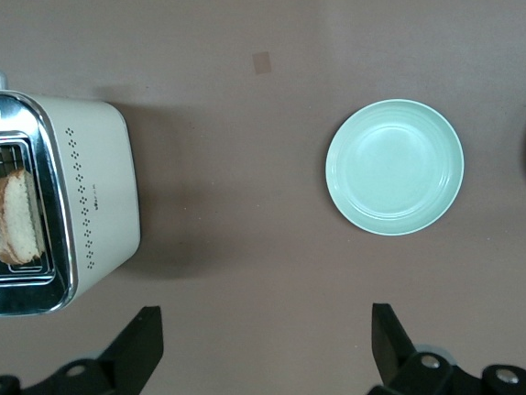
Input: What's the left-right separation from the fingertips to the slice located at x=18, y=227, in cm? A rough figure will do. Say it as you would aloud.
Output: twenty-seven centimetres left
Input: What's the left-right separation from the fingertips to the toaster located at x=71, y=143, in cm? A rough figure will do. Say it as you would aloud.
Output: twenty-four centimetres left
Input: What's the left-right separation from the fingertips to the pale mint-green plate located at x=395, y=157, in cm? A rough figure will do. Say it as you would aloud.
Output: sixteen centimetres right
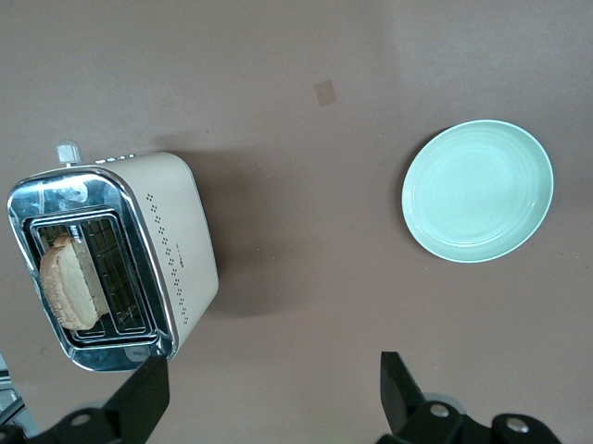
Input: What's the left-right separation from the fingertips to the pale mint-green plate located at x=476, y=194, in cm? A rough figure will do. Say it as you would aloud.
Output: twenty-six centimetres right
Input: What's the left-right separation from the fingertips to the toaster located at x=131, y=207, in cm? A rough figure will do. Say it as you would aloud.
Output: sixteen centimetres left
